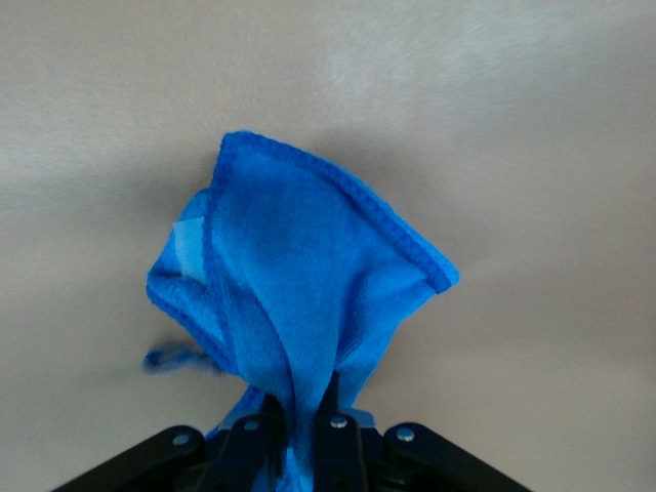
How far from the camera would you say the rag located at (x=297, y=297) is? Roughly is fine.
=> 6 inches
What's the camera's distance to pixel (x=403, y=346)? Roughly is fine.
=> 7 inches
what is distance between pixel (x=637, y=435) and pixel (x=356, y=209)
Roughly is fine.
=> 8 inches
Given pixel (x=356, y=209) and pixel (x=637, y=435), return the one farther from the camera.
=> Pixel (x=637, y=435)
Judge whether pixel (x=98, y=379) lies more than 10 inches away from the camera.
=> No
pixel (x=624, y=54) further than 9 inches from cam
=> No
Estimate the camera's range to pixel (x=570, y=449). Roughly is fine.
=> 8 inches
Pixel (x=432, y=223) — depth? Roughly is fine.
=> 7 inches
